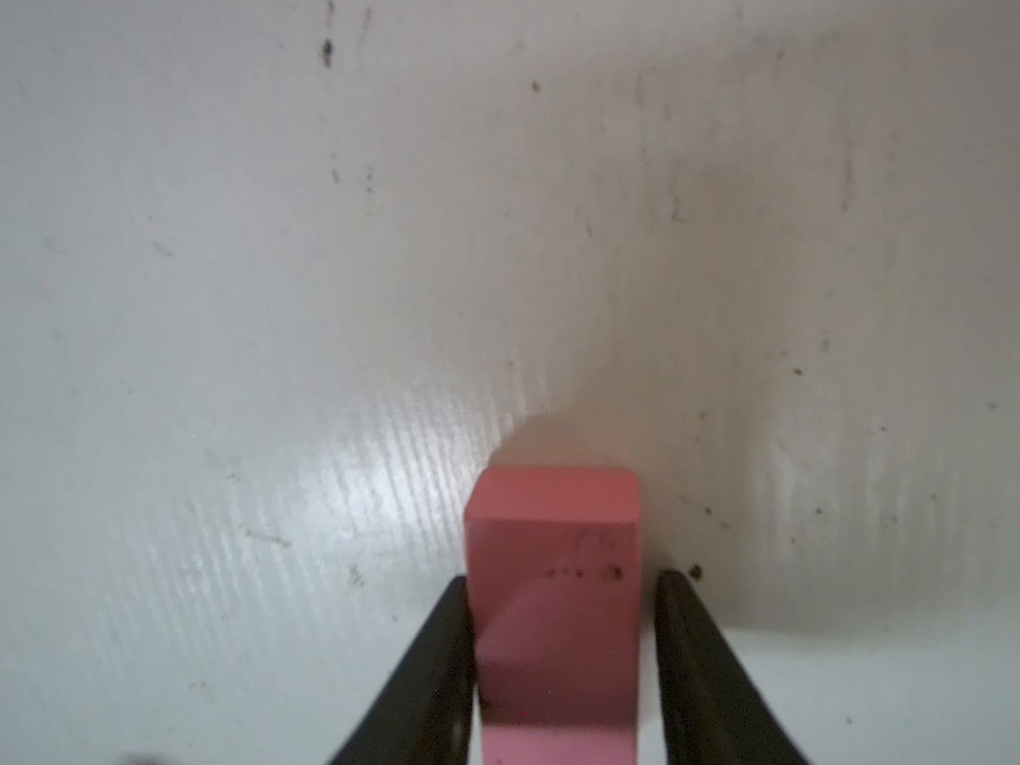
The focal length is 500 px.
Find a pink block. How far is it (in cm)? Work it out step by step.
Pixel: (552, 522)
Opposite edges: (474, 621), (639, 621)
Size in the image = 639 − 474 = 165 px
Actual size ≈ 2.7 cm
Depth = focal length × actual size ÷ size in the image = 500 × 2.7 ÷ 165 = 8.2 cm
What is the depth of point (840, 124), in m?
0.083
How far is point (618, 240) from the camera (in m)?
0.090
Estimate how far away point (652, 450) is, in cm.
9.8
